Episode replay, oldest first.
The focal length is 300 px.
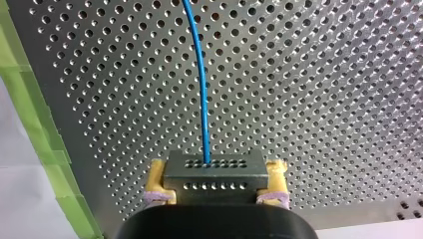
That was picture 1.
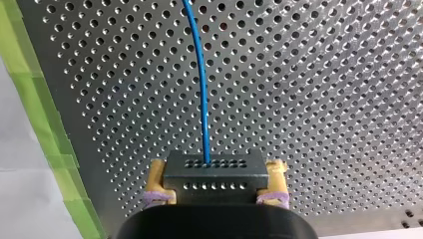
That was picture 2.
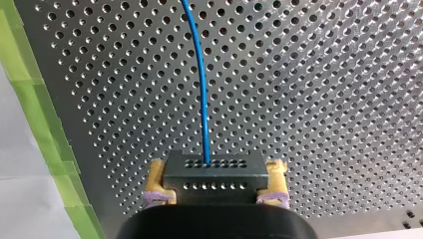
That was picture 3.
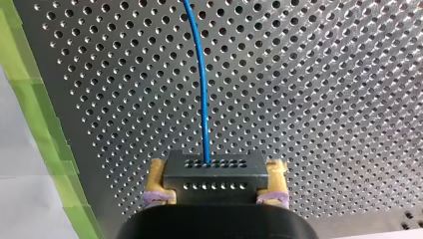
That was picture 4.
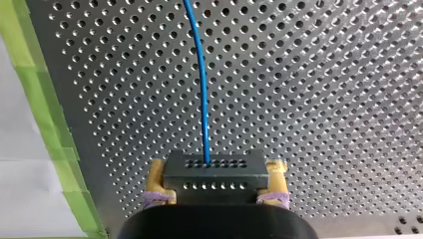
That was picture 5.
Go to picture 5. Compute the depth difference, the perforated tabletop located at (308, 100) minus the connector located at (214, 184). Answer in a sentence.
The depth of the perforated tabletop located at (308, 100) exceeds that of the connector located at (214, 184) by 0.276 m.
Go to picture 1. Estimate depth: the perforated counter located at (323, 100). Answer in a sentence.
The perforated counter located at (323, 100) appears at a camera distance of 0.392 m.
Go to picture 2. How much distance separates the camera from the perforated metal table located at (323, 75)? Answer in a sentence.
Relative to the camera, the perforated metal table located at (323, 75) sits at a depth of 0.370 m.
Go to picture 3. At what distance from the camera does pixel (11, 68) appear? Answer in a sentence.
Pixel (11, 68) lies at roughly 0.353 m from the camera.
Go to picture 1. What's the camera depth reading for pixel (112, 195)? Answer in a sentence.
Relative to the camera, pixel (112, 195) sits at a depth of 0.477 m.
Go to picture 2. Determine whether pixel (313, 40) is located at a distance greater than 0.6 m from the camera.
No
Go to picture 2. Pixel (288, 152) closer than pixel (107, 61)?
No
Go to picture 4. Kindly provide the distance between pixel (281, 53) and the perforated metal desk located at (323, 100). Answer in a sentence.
The Euclidean distance from pixel (281, 53) to the perforated metal desk located at (323, 100) measures 0.090 m.
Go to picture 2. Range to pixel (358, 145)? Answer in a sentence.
The camera is separated from pixel (358, 145) by 0.433 m.
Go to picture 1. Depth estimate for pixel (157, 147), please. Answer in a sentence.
The distance between the lens and pixel (157, 147) is 0.425 m.
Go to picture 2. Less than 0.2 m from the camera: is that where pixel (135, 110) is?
No
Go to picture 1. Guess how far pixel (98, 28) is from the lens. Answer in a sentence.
As far as I can tell, pixel (98, 28) is 0.329 m from the camera.
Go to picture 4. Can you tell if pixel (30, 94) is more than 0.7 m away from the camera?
No
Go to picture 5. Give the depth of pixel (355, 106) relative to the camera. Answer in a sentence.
The image puts pixel (355, 106) at a depth of 0.391 m.
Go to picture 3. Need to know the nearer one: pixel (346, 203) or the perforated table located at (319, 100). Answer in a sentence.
When pixel (346, 203) and the perforated table located at (319, 100) are compared by distance to the camera, the closer is the perforated table located at (319, 100).
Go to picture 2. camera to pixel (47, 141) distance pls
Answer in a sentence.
The estimated depth of pixel (47, 141) from the camera is 0.417 m.
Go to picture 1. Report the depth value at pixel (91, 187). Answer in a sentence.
The image puts pixel (91, 187) at a depth of 0.465 m.
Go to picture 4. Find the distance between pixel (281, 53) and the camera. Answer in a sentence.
The distance between the lens and pixel (281, 53) is 0.353 m.
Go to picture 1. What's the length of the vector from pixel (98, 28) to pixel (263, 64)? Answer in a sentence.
A string stretched from pixel (98, 28) to pixel (263, 64) would measure 0.192 m.
